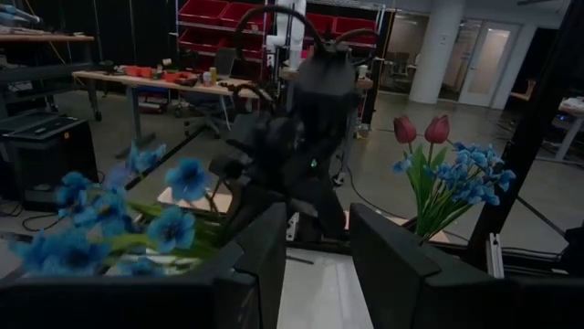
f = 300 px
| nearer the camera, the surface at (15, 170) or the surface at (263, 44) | The surface at (15, 170) |
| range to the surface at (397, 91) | 550 cm |
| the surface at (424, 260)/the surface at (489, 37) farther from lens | The surface at (489, 37) |
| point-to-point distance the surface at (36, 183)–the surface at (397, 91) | 531 cm |
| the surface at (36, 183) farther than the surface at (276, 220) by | 194 cm |
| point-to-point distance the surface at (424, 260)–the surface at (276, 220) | 4 cm |
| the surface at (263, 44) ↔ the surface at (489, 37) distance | 417 cm |
